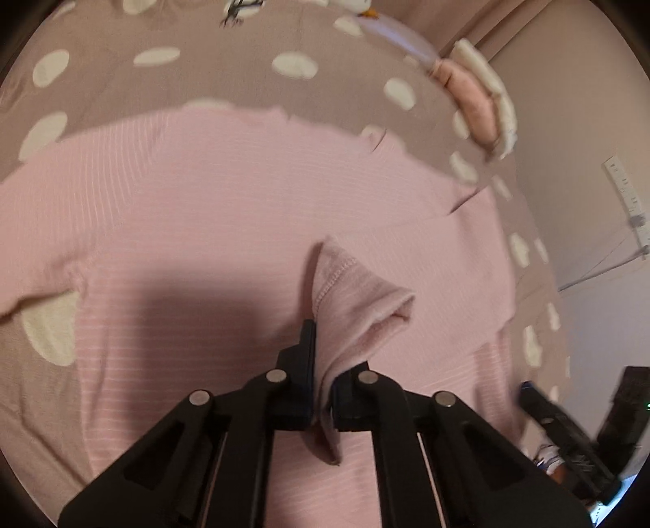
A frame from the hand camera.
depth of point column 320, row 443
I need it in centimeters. 11
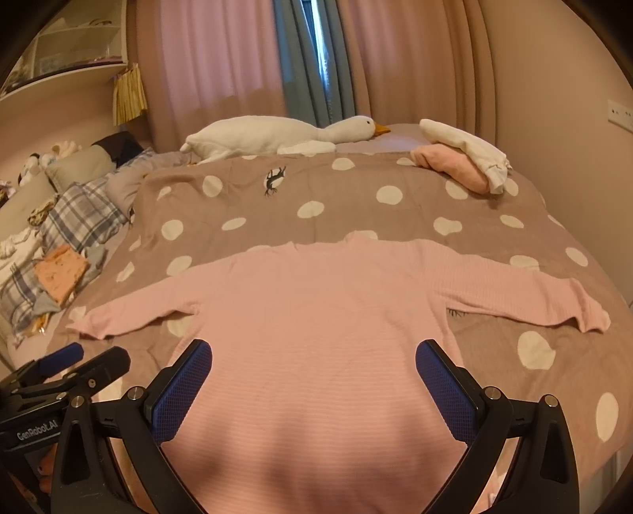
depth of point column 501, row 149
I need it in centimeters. 106
